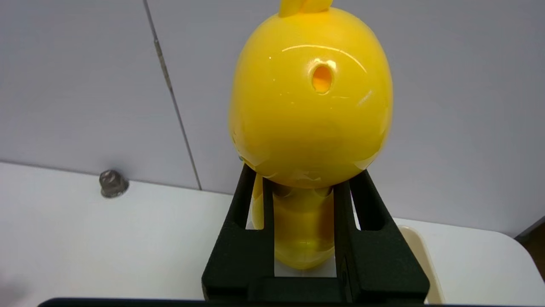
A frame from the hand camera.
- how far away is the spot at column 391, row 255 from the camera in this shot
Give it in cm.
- The distance from the camera to the spot at column 391, row 255 is 7.3cm.
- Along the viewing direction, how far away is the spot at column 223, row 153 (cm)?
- The distance from the camera to the spot at column 223, row 153 is 32.9cm.
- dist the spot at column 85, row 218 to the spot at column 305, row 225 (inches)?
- From the spot at column 85, row 218 to the spot at column 305, row 225 it is 14.0in.
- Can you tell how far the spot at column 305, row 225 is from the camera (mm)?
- In this image, the depth of the spot at column 305, row 225 is roughly 108mm.
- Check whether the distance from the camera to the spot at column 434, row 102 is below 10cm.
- no
